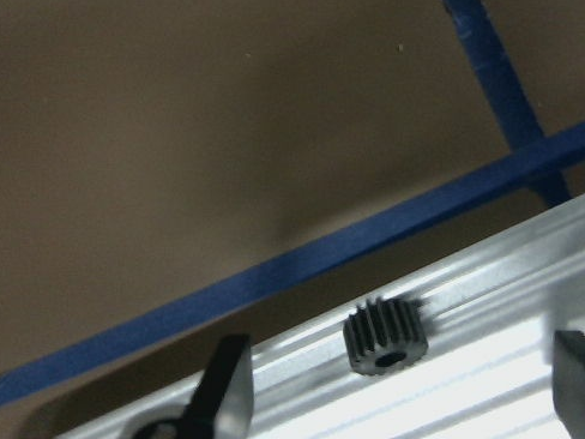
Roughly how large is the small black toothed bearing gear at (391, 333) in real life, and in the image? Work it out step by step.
Physical size ≈ 2.2 cm
Endpoints: (345, 345), (421, 326)
Size in pixels = √((421 − 345)² + (345 − 326)²) = 78 px
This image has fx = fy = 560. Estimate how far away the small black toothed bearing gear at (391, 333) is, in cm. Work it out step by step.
Depth = focal length × physical size ÷ size in pixels = 560 × 2.2 ÷ 78 = 15.8 cm
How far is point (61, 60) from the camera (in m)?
0.184
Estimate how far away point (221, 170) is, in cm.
17.5
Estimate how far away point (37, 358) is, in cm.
18.8
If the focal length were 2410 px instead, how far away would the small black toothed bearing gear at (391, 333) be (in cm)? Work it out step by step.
Depth = focal length × physical size ÷ size in pixels = 2410 × 2.2 ÷ 78 = 68.0 cm
